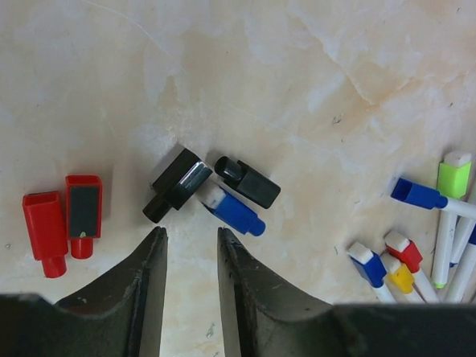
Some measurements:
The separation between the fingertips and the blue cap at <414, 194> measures 14.4 cm.
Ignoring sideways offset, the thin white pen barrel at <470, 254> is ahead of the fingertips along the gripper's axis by 4.8 cm.
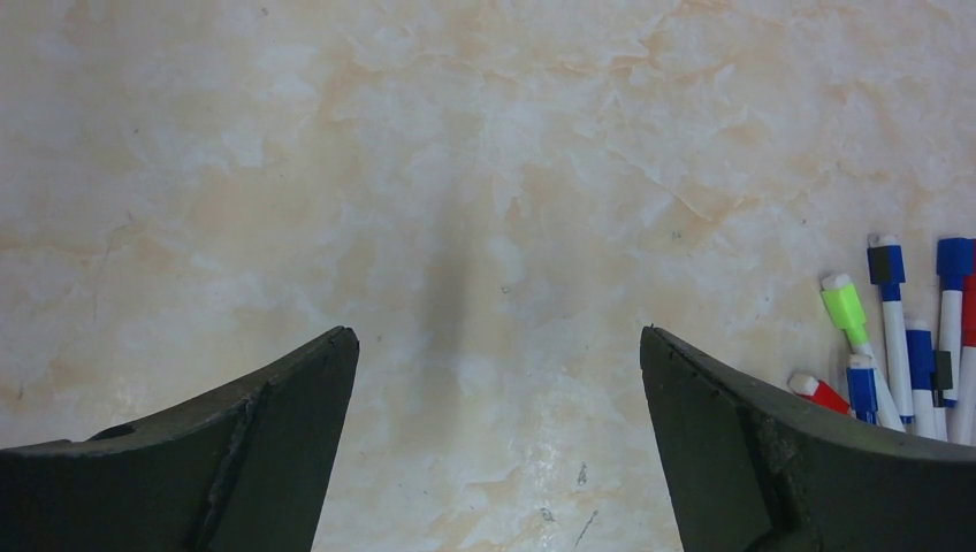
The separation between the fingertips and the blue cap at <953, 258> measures 32.6 cm.
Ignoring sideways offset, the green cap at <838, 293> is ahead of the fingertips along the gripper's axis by 9.1 cm.
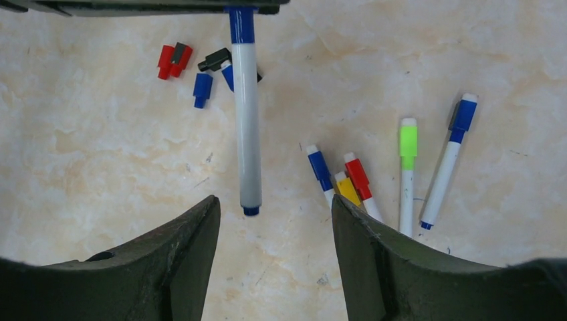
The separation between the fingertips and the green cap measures 13.9 cm.
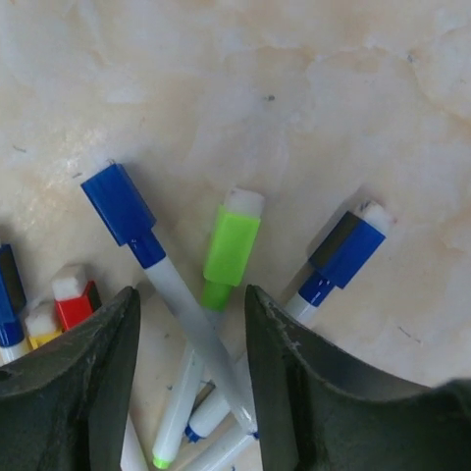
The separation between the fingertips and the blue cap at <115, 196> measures 4.5 cm.
